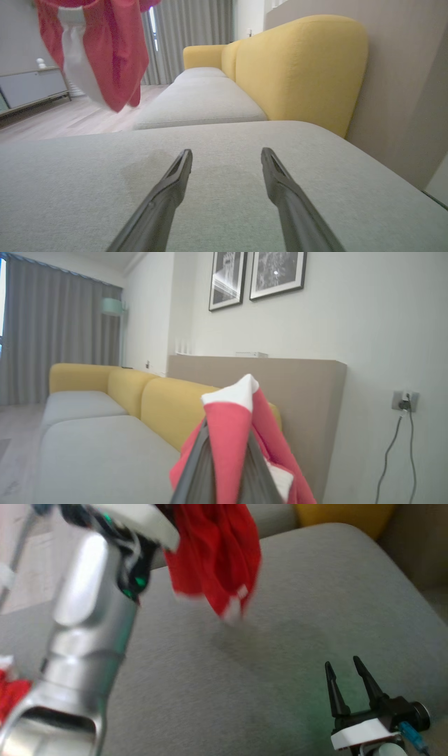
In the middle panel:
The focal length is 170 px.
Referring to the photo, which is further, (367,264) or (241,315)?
(241,315)

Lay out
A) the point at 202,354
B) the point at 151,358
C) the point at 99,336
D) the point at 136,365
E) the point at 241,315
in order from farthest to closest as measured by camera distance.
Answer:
the point at 99,336, the point at 136,365, the point at 151,358, the point at 202,354, the point at 241,315

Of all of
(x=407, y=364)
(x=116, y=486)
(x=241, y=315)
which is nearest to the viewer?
(x=116, y=486)

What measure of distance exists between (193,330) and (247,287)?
77.8cm

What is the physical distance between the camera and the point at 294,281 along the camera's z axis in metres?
1.087

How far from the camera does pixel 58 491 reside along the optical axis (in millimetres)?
535

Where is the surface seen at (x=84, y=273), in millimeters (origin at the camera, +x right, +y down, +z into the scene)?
(-2209, -1771, 2581)

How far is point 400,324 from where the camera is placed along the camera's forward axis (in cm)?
76.0

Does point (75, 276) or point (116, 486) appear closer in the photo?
point (116, 486)

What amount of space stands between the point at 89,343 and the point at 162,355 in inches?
74.09

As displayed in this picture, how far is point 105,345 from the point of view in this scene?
2.966 m

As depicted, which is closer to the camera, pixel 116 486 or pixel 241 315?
pixel 116 486

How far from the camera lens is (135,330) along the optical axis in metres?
2.496

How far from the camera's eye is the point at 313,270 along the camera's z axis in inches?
40.79

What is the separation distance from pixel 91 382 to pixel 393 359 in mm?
2871

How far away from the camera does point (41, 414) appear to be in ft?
6.633

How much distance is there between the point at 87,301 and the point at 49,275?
0.546m

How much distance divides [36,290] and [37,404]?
1.645 m

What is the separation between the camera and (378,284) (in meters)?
0.816

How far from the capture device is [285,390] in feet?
2.902

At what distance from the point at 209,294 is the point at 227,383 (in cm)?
103.3

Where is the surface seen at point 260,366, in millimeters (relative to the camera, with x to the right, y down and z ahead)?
(214, -109, 998)

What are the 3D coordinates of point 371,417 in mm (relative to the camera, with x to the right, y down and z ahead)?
(738, 161, 834)
